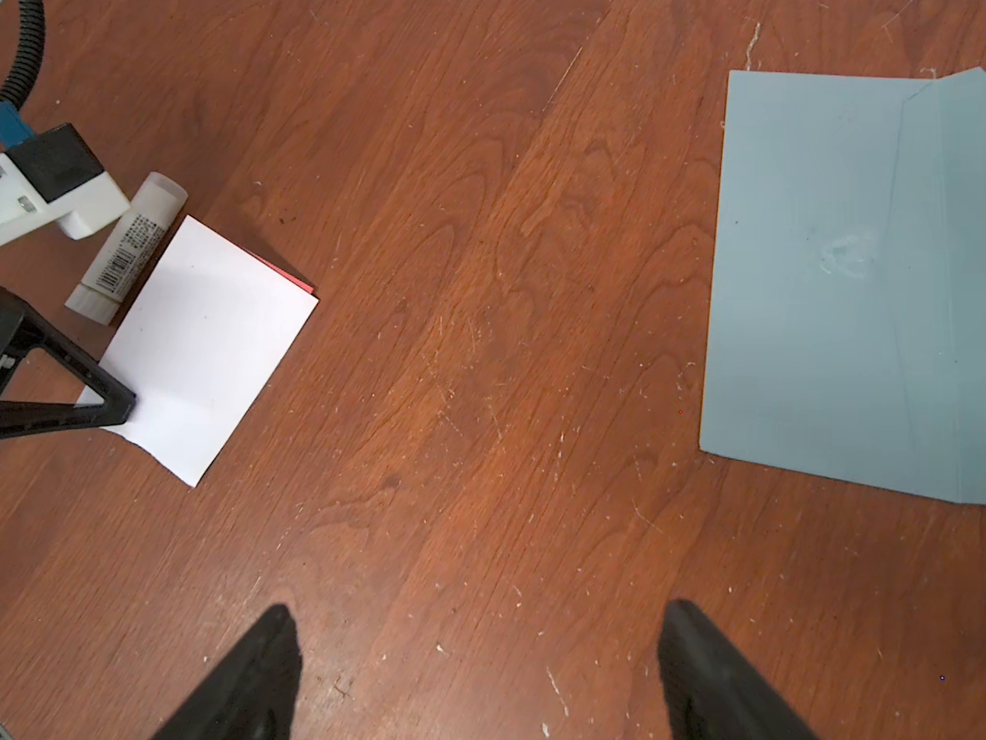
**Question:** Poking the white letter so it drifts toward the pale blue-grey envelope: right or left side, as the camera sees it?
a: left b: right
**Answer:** a

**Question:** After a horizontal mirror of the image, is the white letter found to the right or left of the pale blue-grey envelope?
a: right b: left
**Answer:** a

